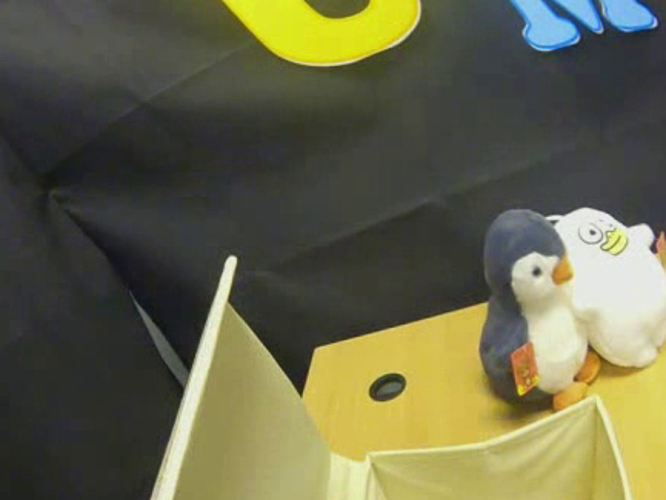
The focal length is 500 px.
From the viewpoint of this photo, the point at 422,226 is 853 millimetres away.
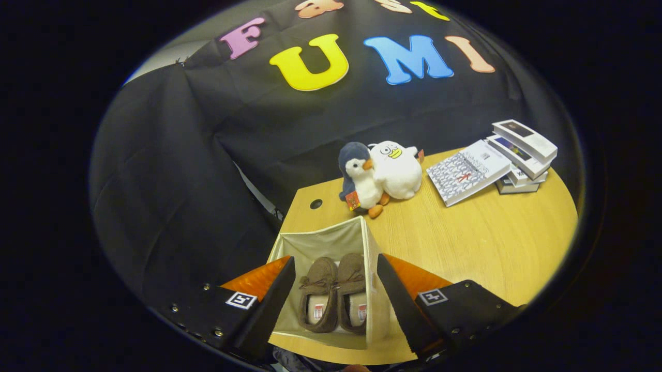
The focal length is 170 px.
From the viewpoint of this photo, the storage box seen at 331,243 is 341 millimetres away.
